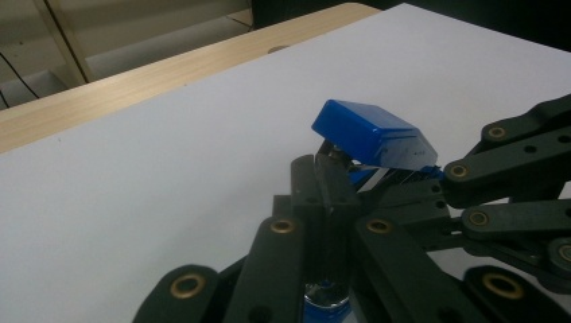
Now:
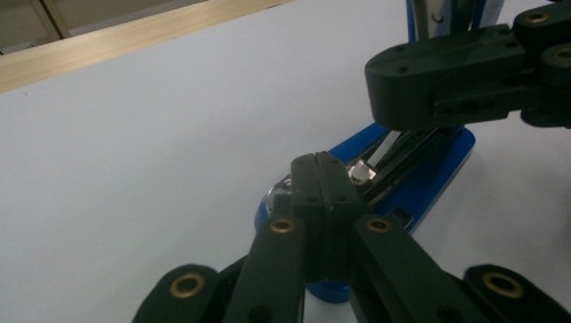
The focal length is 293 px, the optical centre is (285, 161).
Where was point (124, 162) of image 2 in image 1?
[144, 203]
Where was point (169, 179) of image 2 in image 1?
[182, 219]
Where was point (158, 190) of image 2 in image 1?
[172, 229]
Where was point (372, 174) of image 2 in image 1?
hidden
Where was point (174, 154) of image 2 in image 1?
[186, 195]
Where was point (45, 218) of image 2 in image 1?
[78, 254]
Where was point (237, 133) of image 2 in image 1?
[241, 176]
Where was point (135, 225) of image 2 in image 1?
[153, 261]
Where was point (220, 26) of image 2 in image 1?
[227, 72]
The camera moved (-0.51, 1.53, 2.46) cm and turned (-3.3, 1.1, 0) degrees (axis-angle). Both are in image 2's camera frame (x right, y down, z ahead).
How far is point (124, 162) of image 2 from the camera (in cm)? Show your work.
Match in image 1: (144, 203)
Lens distortion: small
Without the rotation = (144, 203) rotated by (3.3, -1.1, 0) degrees = (138, 186)
Disparity in y = 186 − 162 = 24 px
Pixels from centre = 186 − 161 = 25 px
Depth = (focal length × move down − pixels from centre × move ahead) / disparity = (293 × 1.53 − 25 × 2.46) / 24 = (448.29 − 61.5) / 24 = 386.79 / 24 = 16.1 cm
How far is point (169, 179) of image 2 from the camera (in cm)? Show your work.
Match in image 1: (182, 219)
Lens distortion: small
Without the rotation = (182, 219) rotated by (3.3, -1.1, 0) degrees = (177, 202)
Disparity in y = 202 − 179 = 23 px
Pixels from centre = 202 − 161 = 41 px
Depth = (focal length × move down − pixels from centre × move ahead) / disparity = (293 × 1.53 − 41 × 2.46) / 23 = (448.29 − 100.86) / 23 = 347.43 / 23 = 15.1 cm
